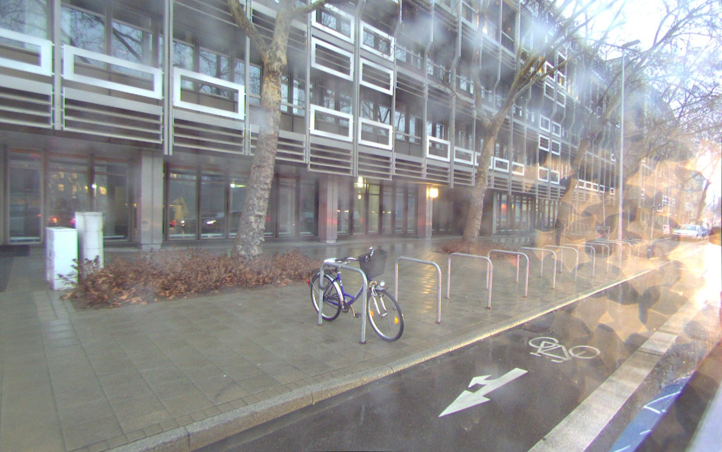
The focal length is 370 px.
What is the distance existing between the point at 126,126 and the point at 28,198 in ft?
16.8

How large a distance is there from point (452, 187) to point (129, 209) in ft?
64.0

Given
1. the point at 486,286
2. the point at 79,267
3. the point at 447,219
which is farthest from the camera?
the point at 447,219

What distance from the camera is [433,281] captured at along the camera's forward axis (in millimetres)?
8478

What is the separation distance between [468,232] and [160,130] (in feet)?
38.3

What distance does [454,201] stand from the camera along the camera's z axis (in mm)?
29100

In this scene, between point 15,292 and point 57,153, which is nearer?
point 15,292

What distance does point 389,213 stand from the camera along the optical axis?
24.6 metres

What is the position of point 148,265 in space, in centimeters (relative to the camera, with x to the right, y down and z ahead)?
(-372, 76, 669)

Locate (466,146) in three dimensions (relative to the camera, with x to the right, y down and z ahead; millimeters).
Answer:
(7264, -4782, 24653)

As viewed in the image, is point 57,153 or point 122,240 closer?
point 57,153

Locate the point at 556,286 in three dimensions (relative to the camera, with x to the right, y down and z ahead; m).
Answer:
(4.52, 1.41, 8.44)

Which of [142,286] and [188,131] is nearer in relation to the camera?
[142,286]

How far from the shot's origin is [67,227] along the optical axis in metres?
6.48

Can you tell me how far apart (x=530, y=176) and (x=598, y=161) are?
19.8 meters

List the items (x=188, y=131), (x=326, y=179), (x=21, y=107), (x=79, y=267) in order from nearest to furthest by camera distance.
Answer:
1. (x=79, y=267)
2. (x=21, y=107)
3. (x=188, y=131)
4. (x=326, y=179)

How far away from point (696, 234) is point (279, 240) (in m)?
36.3

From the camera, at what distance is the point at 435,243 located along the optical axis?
18370 mm

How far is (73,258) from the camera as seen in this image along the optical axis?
19.4ft

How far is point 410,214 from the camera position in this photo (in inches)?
1103

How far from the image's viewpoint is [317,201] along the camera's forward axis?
65.5 ft

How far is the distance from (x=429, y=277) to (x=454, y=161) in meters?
15.6

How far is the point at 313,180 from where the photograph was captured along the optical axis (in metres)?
21.3
